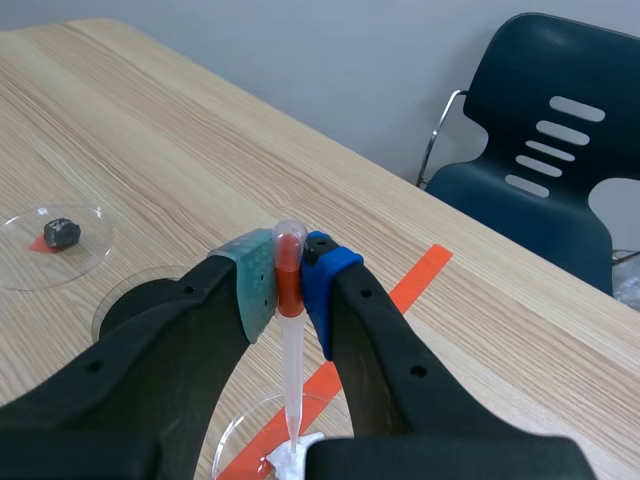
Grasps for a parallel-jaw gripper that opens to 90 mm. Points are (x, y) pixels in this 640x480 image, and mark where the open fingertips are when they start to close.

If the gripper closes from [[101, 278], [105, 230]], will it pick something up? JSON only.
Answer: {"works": false, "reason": "misses"}

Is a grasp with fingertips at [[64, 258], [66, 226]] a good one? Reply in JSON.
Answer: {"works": true}

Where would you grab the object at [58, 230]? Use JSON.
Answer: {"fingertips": [[33, 244], [96, 232]]}

